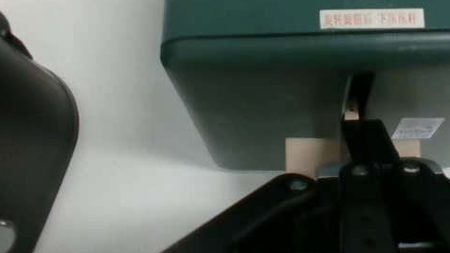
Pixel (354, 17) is sixteen centimetres above the table.
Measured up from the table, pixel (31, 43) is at zero centimetres.
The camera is thirty-one centimetres above the table.
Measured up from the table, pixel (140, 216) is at zero centimetres.
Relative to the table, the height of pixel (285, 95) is thirteen centimetres.
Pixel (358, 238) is nineteen centimetres above the table.
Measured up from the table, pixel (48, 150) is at three centimetres.
